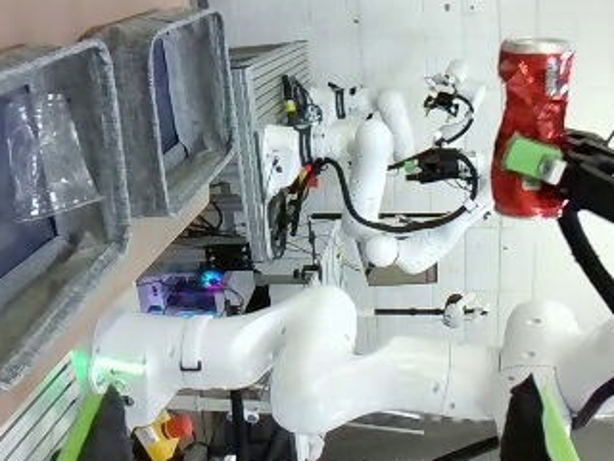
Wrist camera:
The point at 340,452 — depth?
Approximately 385 centimetres.
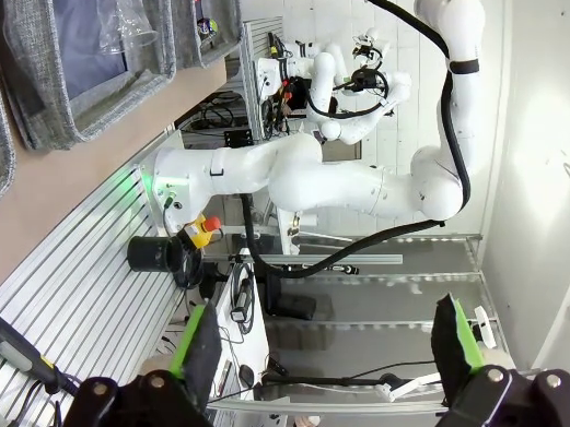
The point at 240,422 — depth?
Approximately 112 centimetres.
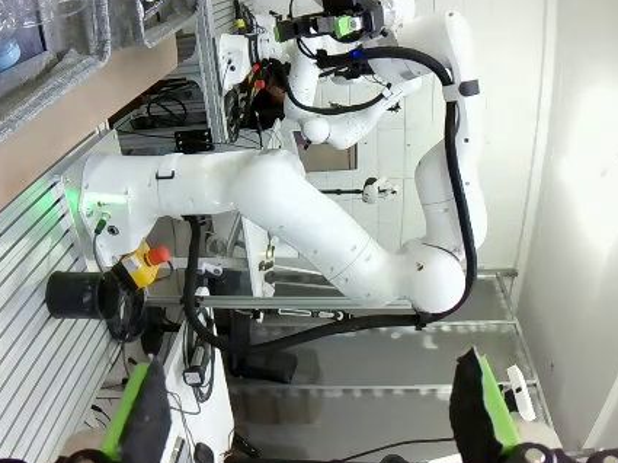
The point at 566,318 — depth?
Approximately 311 centimetres.
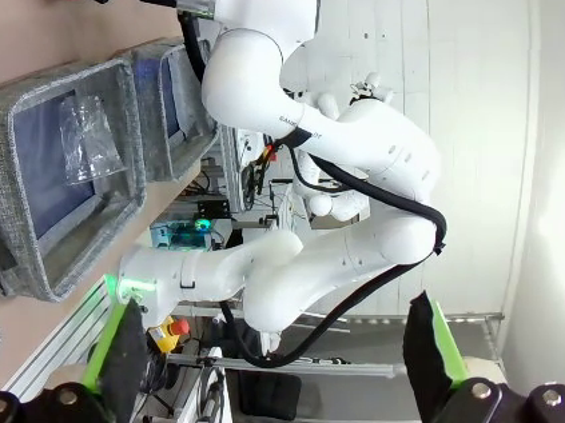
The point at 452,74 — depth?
Approximately 346 centimetres.
